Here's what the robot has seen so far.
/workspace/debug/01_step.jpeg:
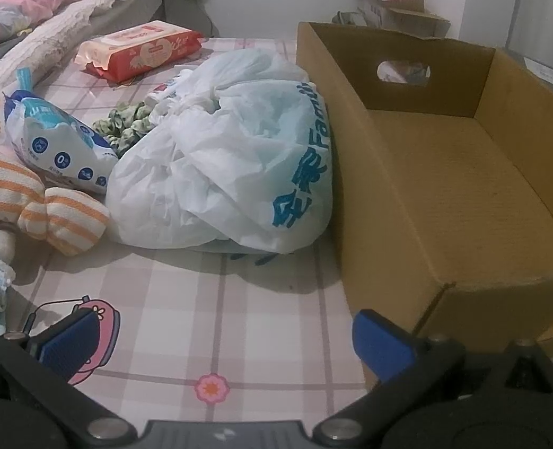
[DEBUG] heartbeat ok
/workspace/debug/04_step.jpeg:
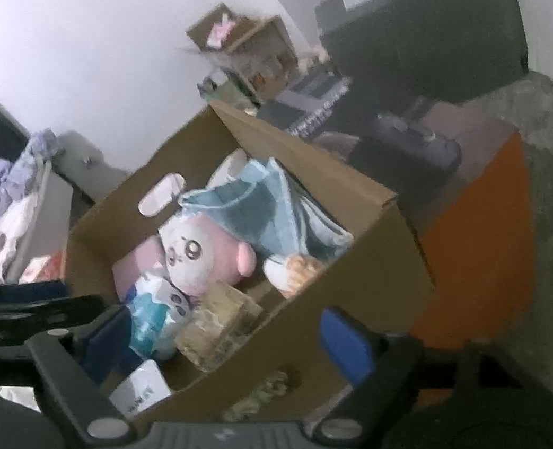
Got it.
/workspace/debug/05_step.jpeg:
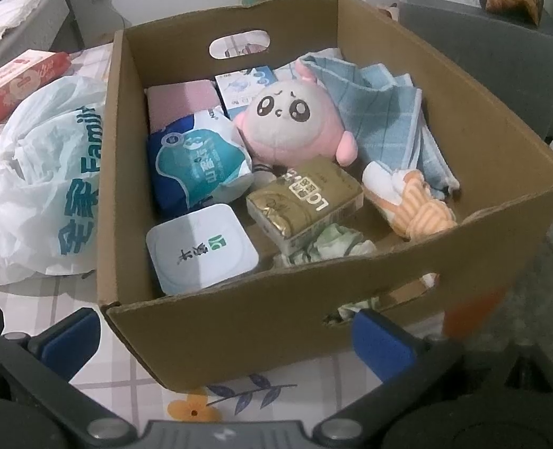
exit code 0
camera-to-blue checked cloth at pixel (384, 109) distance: 303 millimeters
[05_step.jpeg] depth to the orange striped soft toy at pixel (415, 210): 263 millimeters
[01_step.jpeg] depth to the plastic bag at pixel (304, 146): 251 millimeters
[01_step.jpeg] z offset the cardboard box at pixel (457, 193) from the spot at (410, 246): 196 millimeters
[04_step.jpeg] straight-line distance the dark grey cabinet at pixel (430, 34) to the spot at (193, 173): 804 millimeters
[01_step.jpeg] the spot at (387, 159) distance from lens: 209 millimeters
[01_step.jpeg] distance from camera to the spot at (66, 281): 272 millimeters
